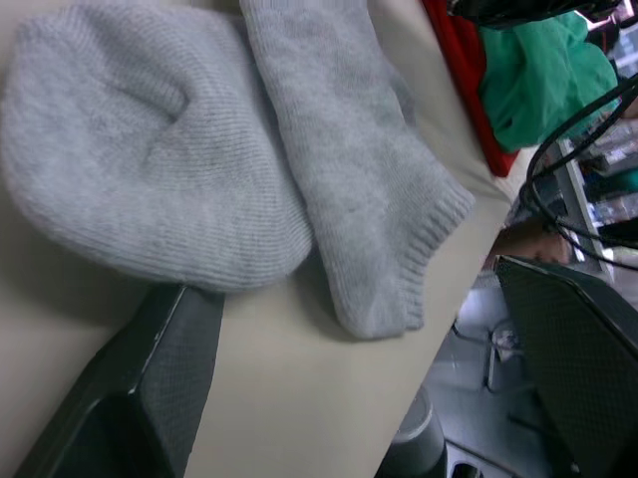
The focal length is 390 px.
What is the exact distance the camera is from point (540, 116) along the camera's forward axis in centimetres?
29.0

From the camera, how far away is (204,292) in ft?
0.247

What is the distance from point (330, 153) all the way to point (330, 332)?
0.185 feet

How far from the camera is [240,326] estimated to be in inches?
3.88

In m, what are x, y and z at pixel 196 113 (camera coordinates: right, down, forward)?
(-0.025, -0.026, 0.082)

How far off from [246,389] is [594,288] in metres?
0.077

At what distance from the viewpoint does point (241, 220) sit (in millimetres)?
82

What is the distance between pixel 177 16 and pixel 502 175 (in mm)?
274

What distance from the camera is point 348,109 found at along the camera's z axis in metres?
0.146

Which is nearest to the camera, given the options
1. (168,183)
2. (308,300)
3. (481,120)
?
(168,183)

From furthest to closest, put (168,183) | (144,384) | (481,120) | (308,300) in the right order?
(481,120) → (308,300) → (168,183) → (144,384)

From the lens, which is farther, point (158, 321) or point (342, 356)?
point (342, 356)

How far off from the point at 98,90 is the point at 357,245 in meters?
0.082

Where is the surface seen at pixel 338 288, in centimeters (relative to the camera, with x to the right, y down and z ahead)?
(0.7, 1.6, 12.3)

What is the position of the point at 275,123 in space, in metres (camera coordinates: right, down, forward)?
(-0.013, -0.036, 0.123)

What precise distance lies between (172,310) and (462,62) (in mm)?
294

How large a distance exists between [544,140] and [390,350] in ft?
0.875

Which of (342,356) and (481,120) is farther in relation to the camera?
(481,120)

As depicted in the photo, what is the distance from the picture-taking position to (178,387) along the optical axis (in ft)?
0.208

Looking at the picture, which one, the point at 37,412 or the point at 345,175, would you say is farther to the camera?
the point at 345,175

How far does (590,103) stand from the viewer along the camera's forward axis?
10.62 inches

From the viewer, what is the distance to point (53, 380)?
2.75 inches

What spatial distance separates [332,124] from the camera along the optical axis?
0.431 ft
